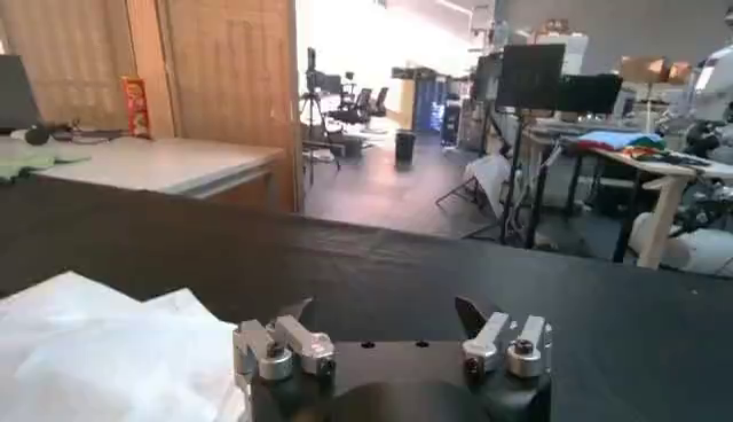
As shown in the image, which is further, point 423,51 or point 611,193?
point 423,51

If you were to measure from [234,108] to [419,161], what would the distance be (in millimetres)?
4291

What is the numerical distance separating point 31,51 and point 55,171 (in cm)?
128.1

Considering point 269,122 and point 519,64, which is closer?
point 269,122

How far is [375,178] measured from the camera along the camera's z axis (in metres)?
4.48

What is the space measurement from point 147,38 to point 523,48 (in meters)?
1.88

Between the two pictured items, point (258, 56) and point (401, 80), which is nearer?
point (258, 56)

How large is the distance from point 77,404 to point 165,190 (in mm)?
641

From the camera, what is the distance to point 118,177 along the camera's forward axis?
859 mm

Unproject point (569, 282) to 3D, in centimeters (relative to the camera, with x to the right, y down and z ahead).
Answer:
(25.8, 8.5, 47.7)

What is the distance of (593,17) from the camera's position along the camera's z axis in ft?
18.61

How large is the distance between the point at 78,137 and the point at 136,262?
1.17 metres

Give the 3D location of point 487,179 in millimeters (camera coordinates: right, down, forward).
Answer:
(1077, -334, 3408)

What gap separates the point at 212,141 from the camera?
1.51m

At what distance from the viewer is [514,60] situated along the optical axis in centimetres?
213.2

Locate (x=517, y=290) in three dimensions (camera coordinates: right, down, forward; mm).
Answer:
(180, 90, 452)

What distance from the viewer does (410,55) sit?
6.15 meters

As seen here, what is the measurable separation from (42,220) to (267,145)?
936 mm

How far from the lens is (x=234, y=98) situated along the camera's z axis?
1.47 m

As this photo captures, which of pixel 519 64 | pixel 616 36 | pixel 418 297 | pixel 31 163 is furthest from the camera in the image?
pixel 616 36

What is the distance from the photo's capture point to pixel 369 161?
5.42 meters

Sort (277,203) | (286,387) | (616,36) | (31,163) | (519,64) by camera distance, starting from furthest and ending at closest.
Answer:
(616,36)
(519,64)
(277,203)
(31,163)
(286,387)

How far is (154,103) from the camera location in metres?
1.53
